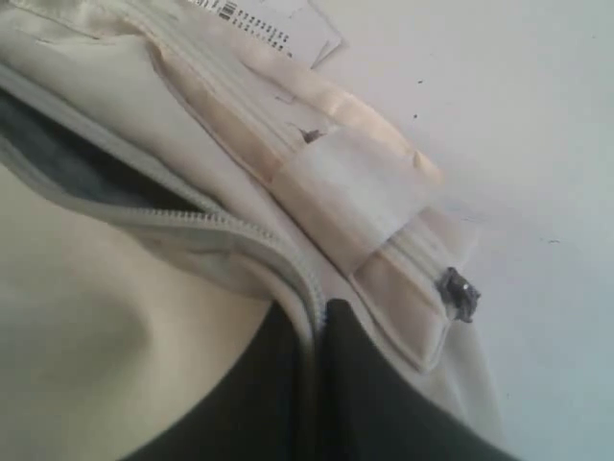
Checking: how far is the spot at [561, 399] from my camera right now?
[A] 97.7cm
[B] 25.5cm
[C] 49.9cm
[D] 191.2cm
[B] 25.5cm
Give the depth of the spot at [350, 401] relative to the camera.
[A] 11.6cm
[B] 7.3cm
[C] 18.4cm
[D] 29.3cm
[B] 7.3cm
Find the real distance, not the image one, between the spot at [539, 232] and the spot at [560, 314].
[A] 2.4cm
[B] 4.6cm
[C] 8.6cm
[B] 4.6cm
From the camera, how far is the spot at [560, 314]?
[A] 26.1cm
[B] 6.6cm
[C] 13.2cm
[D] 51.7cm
[A] 26.1cm
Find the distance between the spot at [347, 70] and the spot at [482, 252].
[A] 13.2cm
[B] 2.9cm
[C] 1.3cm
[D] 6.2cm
[A] 13.2cm
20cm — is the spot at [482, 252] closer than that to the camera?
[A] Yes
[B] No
[B] No
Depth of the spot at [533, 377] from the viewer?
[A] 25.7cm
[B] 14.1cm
[A] 25.7cm
